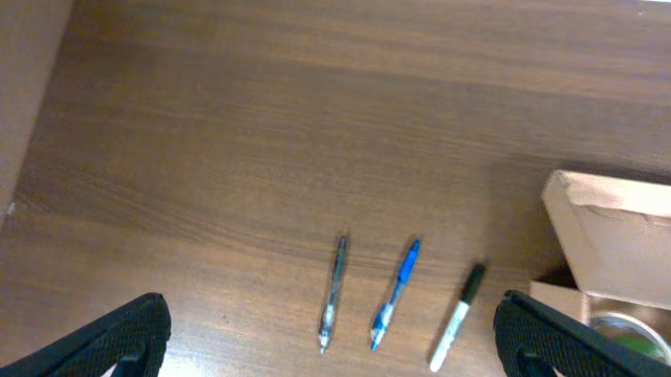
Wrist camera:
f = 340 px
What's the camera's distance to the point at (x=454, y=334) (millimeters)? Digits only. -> 401
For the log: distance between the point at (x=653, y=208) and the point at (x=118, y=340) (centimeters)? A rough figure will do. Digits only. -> 51
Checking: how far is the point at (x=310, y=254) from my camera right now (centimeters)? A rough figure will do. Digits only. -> 44
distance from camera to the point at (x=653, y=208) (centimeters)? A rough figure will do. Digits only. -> 38
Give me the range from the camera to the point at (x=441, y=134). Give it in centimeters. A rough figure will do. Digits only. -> 45
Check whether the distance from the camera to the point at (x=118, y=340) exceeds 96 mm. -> no
